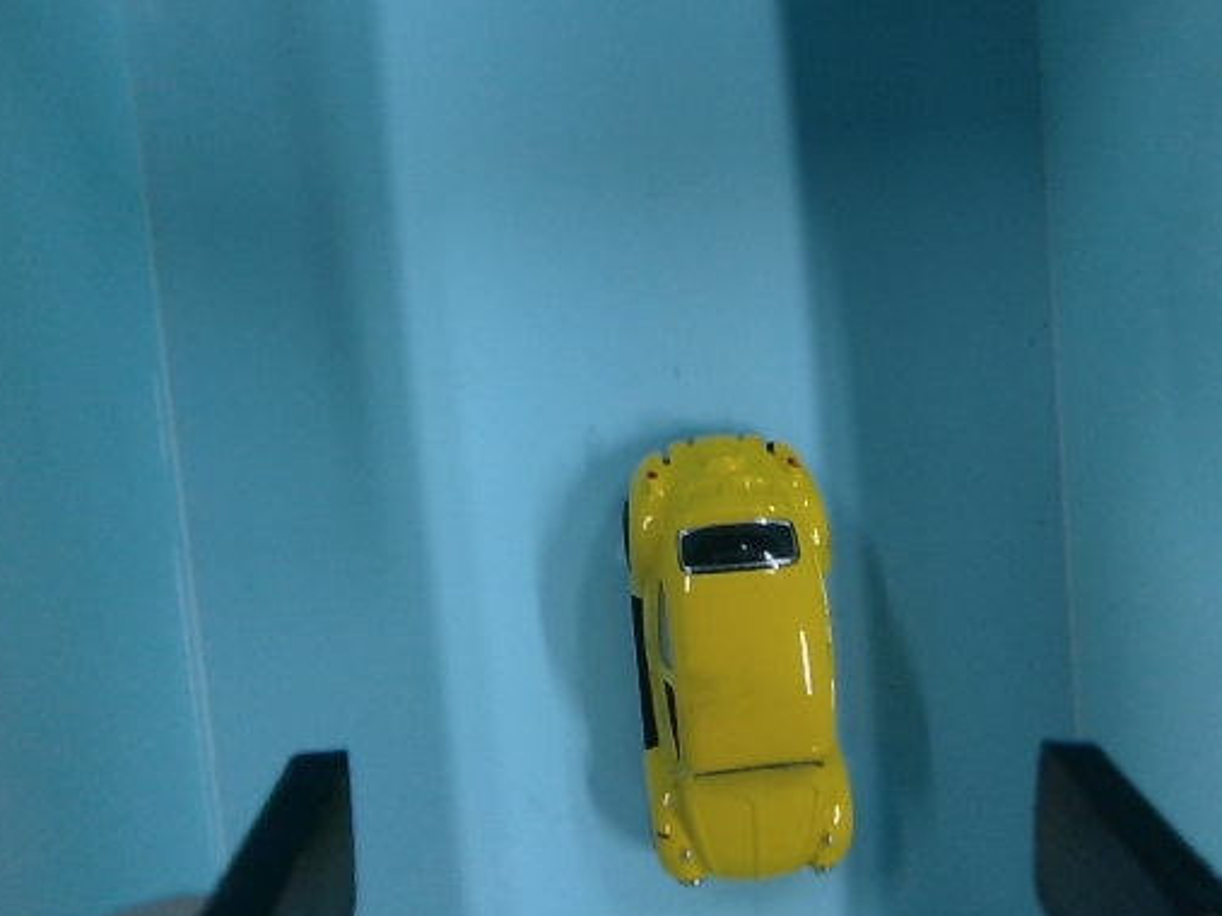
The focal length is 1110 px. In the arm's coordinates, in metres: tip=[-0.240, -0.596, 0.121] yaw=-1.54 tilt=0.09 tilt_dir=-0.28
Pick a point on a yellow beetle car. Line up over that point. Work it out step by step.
Yellow beetle car: pixel (726, 545)
Where the gripper would land: (651, 631)
Offset right in the image ≈ 0.016 m
Offset up in the image ≈ 0.021 m
Image right, in the arm's axes = (cos(yaw), sin(yaw)) = (cos(-1.54), sin(-1.54)) = (0.031, -1.000)
Image up, in the arm's axes = (-sin(yaw), cos(yaw)) = (1.000, 0.031)
Move = offset right × image right + offset up × image up = 0.016 × (0.031, -1.000) + 0.021 × (1.000, 0.031) = (0.021, -0.015) m
New position = tip + move = (-0.240, -0.596) + (0.021, -0.015) = (-0.219, -0.611) m
Length of the move = √(0.021² + (-0.015)²) = 0.026 m
Lined up to begin with (within 0.02 m)? 0.026 ≥ 0.02, so no
